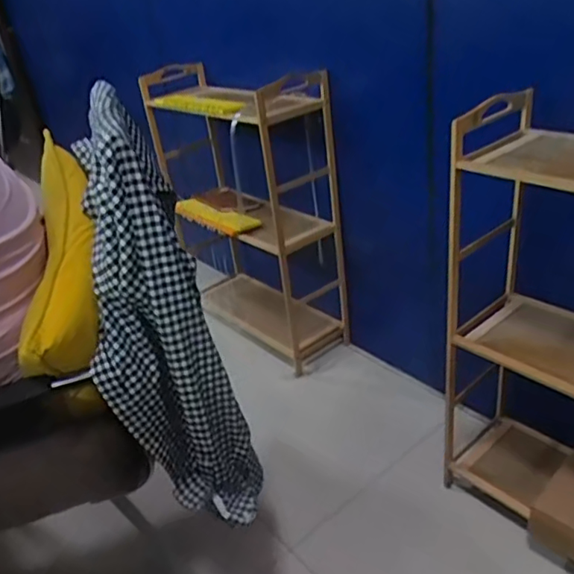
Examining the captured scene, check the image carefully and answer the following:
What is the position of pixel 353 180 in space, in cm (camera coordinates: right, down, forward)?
(16.8, -26.7, 143.3)

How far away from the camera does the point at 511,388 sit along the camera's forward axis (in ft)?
4.066

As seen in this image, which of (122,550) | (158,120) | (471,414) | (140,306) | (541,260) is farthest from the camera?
(158,120)

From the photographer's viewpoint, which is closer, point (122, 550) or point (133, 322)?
point (133, 322)

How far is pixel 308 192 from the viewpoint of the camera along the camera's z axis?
61.81 inches

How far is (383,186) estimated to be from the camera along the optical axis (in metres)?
1.373

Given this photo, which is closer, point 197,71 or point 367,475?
point 367,475

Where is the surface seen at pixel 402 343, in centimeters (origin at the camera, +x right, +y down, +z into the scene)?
(33.2, 16.2, 164.5)

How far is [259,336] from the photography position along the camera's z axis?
5.962 ft

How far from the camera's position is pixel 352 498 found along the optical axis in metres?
1.533

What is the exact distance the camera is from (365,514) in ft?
4.937

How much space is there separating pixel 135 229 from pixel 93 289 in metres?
0.118

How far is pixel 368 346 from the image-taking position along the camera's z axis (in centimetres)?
172.1

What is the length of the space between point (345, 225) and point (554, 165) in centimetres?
69.3

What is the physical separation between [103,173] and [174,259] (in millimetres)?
143

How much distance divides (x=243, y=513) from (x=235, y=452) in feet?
0.314

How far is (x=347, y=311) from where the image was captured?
5.492 feet

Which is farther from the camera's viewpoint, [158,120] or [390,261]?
[158,120]

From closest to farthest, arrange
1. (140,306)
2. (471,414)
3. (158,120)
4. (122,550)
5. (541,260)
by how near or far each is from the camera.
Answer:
(140,306)
(541,260)
(122,550)
(471,414)
(158,120)

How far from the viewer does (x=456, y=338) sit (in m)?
1.122

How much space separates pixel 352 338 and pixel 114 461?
0.956m

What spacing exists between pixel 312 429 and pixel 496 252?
0.765 m

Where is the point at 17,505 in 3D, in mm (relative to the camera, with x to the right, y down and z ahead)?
(-432, 350, 914)
